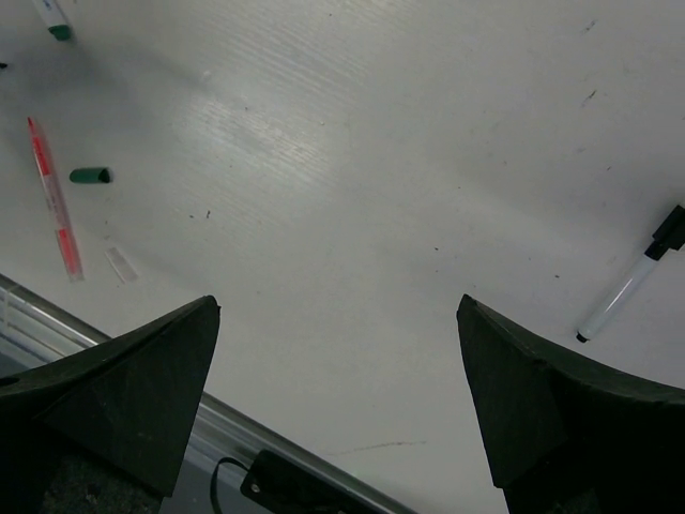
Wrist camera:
### If you're looking at the green cap located at (x=60, y=31) in the image and want to look at the white pen located at (x=669, y=236) next, which way do you shift your gaze, right or left?
[1] left [2] right
[2]

### In the camera's view, shifting the gripper which way, left or right, would narrow the sideways gap to the red-pink pen located at (x=50, y=184)?
[1] left [2] right
[1]

### To make the white pen located at (x=669, y=236) bump the red-pink pen located at (x=50, y=184) by a sideways shove, should the shove go leftward or rightward, as the camera sees it?
[1] leftward [2] rightward
[1]

### If the image centre were the origin and the x-axis pointed right, would the green cap located at (x=60, y=31)'s x value be positive or negative?
[1] negative [2] positive
[1]

